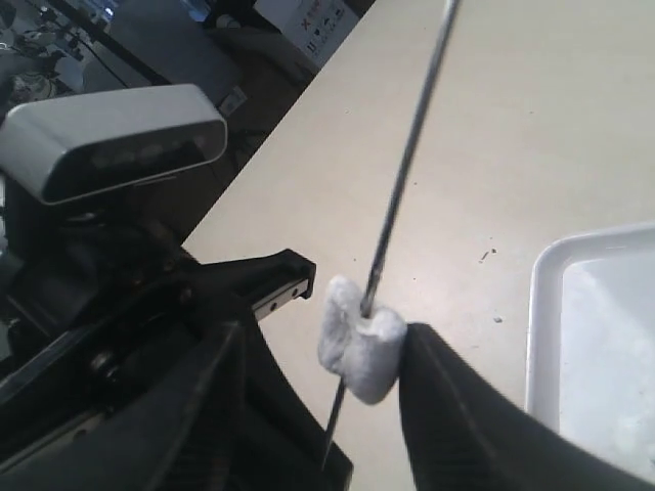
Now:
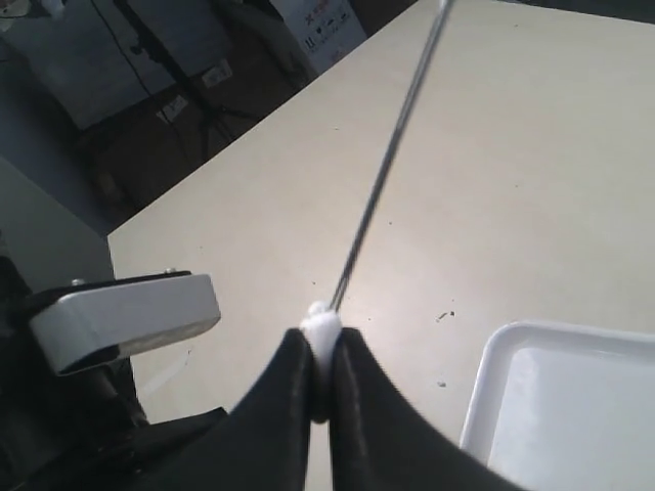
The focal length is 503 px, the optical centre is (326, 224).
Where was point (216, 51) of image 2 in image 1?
[227, 81]
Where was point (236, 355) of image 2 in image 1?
[296, 345]
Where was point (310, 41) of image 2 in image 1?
[312, 45]
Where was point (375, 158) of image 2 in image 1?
[388, 127]
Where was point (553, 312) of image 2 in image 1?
[595, 221]
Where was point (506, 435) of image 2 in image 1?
[572, 352]
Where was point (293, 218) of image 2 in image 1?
[323, 206]
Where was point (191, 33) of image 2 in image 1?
[200, 70]
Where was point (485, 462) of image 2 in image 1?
[556, 384]
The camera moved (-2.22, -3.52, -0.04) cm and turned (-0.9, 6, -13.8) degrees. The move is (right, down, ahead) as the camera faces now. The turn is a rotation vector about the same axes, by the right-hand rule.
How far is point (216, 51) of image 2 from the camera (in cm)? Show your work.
Match in image 1: (227, 81)
Lens distortion: small
With the camera's turn undone = (227, 81) rotated by (0.9, -6, 13.8) degrees = (210, 43)
Parallax in y = 43 − 51 = -8 px, too small to triangulate
Depth by eye ≈ 206.0 cm
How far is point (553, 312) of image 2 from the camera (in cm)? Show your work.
Match in image 1: (595, 221)
Lens distortion: small
With the camera's turn undone = (595, 221) rotated by (0.9, -6, 13.8) degrees = (525, 269)
Parallax in y = 269 − 312 = -43 px
Pixels from centre = 269 − 224 = 45 px
Depth = (focal length × move down − pixels from centre × move ahead) ÷ parallax = (503 × (-3.52) − 45 × (-0.04)) ÷ (-43) = (-1770.56 − (-1.8)) ÷ (-43) = -1768.76 ÷ (-43) = 41.1 cm
